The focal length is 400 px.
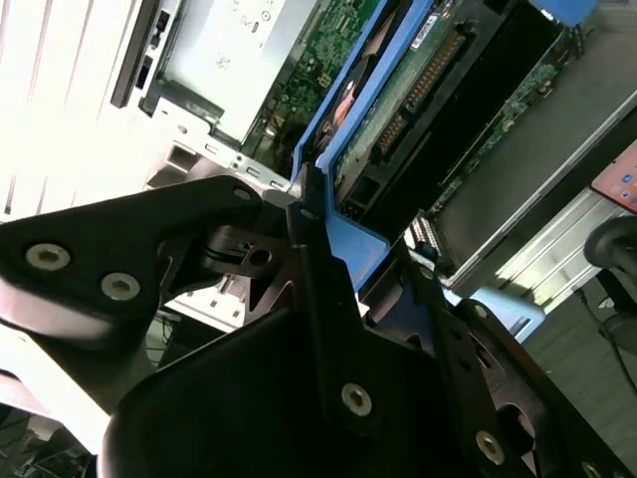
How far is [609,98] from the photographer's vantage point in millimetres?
313

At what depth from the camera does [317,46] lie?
1.366 ft

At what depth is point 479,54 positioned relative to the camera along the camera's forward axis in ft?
0.36

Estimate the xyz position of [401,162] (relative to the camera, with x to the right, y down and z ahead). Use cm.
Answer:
(2.7, -2.4, 12.8)

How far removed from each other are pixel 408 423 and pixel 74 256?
67 millimetres

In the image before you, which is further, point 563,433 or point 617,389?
point 617,389

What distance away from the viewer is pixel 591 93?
34.3 centimetres

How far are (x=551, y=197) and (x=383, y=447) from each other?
1.073 feet

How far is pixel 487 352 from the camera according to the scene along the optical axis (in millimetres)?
110

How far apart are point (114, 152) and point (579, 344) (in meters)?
2.05

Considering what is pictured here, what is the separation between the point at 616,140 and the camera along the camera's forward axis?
0.30 m

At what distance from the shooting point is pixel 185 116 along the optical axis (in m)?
0.30

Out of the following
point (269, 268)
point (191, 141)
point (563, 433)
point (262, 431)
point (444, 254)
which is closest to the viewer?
point (262, 431)

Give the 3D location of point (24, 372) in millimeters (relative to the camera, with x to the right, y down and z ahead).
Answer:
(-52, 24, 69)

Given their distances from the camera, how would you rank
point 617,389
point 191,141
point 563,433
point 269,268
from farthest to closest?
1. point 617,389
2. point 191,141
3. point 269,268
4. point 563,433

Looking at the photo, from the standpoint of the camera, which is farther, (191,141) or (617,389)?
(617,389)

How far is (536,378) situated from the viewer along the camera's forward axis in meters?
0.10

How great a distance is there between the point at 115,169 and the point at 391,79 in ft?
1.57

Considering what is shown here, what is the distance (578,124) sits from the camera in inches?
12.99

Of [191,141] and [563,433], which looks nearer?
[563,433]

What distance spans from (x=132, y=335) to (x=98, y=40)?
1.594 ft

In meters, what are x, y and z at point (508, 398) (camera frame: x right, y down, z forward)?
(0.049, 0.042, 0.101)

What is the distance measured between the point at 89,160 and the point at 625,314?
0.95m
